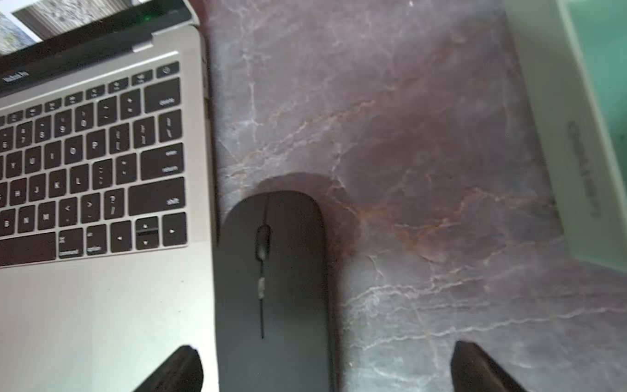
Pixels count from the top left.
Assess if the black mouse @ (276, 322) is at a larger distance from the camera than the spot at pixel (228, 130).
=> no
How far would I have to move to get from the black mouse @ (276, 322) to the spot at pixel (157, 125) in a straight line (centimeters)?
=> 12.9
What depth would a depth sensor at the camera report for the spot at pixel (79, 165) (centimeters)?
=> 20.8
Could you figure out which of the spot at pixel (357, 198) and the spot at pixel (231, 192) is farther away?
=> spot at pixel (231, 192)
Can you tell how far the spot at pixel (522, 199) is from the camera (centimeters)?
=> 12.9
